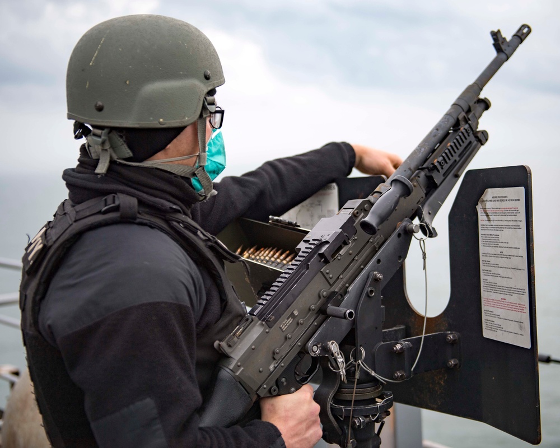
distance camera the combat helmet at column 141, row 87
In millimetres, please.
Approximately 1321 mm.
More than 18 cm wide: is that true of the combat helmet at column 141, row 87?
Yep.
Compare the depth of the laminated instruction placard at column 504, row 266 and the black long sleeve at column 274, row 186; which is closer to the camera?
The laminated instruction placard.
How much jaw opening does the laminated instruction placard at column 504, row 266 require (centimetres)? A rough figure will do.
About 8 cm, judging by the image.
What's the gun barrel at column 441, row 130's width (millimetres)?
27 mm wide.
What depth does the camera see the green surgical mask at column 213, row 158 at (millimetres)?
It's about 1475 mm away.
